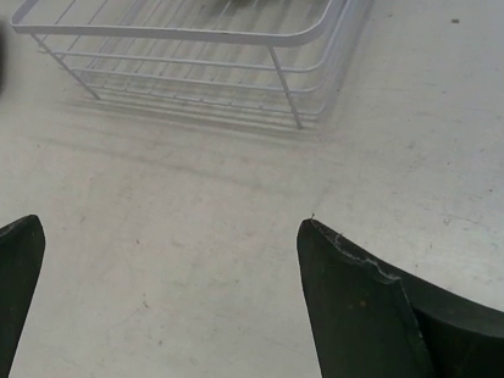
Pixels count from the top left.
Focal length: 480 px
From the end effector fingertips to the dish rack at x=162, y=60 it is 27.4 centimeters.
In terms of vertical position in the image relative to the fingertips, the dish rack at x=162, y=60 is further up.
